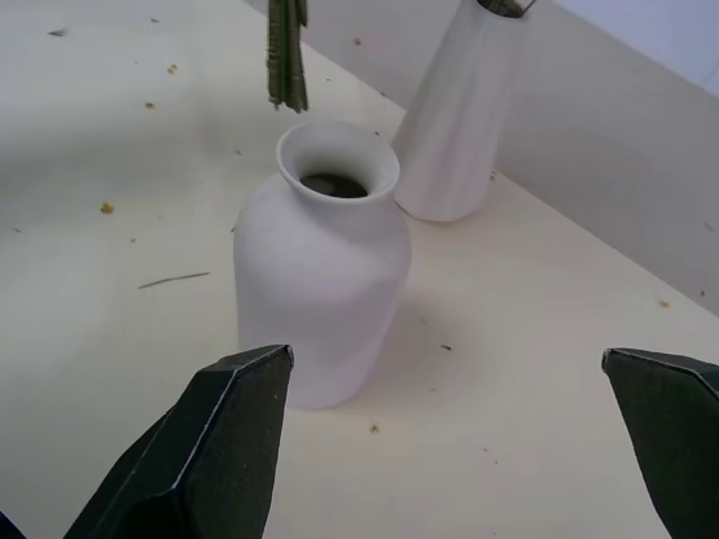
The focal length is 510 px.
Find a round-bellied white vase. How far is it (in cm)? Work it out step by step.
Position in the image: (324, 277)
Edges: (235, 264), (410, 264)
Size in pixels = 410 - 235 = 175 px
True size ≈ 7.4 cm
Depth = focal length · true size / size in pixels = 510 · 7.4 / 175 = 21.6 cm
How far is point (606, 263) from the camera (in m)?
0.42
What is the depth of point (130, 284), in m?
0.29
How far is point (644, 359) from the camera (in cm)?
9.1
